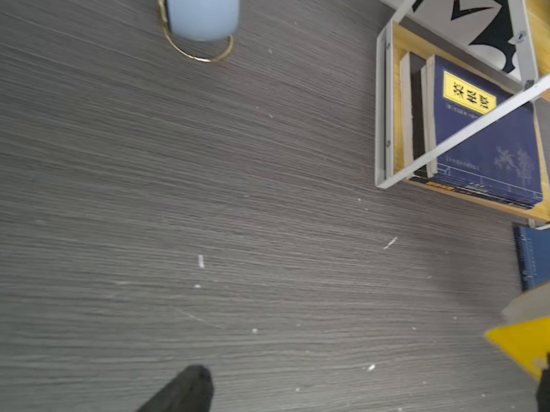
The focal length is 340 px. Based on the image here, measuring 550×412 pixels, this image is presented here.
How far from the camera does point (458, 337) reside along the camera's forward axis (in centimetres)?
35.2

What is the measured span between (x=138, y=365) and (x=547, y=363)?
0.973 feet

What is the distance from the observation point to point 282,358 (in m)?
0.297

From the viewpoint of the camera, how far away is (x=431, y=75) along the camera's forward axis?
342 mm

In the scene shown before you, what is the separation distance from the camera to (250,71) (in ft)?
1.179

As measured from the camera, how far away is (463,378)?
0.341 metres

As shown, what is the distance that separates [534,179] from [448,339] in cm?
21.8

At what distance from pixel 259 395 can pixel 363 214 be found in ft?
0.587

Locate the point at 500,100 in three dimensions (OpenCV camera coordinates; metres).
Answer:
(0.279, -0.125, 0.369)

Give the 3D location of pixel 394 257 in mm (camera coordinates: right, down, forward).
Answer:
(130, 52, 354)

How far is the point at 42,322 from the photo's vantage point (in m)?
0.266

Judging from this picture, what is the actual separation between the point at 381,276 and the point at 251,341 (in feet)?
0.456

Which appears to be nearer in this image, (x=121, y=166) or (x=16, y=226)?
(x=16, y=226)

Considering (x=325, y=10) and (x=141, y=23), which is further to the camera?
(x=325, y=10)

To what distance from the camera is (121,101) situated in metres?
0.316

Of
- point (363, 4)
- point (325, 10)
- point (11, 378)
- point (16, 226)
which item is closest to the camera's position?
point (11, 378)

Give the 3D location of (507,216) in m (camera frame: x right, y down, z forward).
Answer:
(0.335, 0.016, 0.430)

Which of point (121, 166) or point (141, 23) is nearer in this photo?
point (121, 166)

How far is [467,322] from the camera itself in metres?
0.360

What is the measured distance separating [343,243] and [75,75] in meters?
0.251

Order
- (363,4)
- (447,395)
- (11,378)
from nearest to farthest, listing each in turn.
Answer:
1. (11,378)
2. (447,395)
3. (363,4)

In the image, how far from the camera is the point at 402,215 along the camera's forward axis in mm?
372

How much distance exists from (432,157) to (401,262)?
122mm
